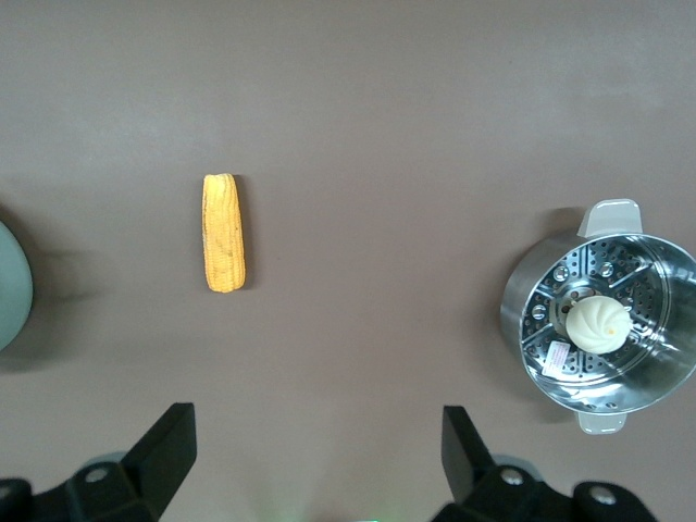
How far are the tips of the gripper jaws from the corn?
1) 34.9 inches
2) 16.5 inches
2)
